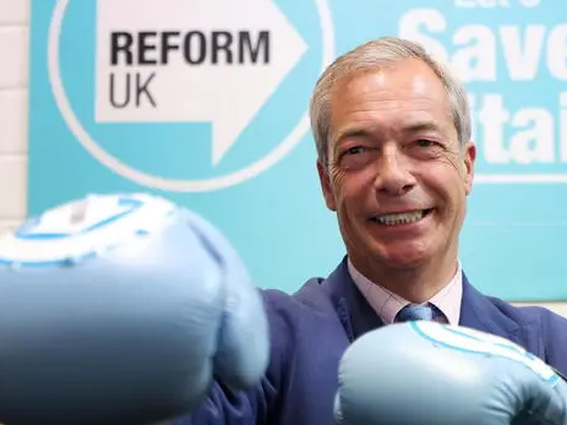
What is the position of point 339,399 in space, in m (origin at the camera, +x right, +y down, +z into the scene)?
(0.05, 0.17, 0.73)

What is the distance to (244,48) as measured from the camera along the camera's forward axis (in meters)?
1.62

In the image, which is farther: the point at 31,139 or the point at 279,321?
the point at 31,139

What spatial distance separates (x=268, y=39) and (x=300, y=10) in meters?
0.08

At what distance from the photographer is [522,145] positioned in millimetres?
1573

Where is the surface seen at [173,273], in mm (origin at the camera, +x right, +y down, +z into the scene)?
(-82, 46, 630)

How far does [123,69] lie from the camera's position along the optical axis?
5.36 feet

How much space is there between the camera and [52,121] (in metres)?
1.64

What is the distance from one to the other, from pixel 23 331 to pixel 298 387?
1.66 feet

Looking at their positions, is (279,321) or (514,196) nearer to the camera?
(279,321)

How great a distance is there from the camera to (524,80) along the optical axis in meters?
1.59

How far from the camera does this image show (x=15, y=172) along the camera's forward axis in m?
1.65

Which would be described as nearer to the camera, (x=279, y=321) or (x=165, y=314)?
(x=165, y=314)

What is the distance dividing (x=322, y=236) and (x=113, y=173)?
0.42m

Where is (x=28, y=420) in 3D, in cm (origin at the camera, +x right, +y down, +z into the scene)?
(-19, 15, 63)

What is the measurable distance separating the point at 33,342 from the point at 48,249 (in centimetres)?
7

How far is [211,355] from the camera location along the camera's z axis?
0.67m

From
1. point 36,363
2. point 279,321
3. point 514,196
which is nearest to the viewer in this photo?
point 36,363

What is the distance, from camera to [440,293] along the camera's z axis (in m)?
1.23

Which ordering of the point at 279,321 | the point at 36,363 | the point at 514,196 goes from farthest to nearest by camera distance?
the point at 514,196 → the point at 279,321 → the point at 36,363

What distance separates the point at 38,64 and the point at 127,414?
1.18m

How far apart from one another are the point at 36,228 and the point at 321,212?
3.18ft

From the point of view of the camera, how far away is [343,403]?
718mm
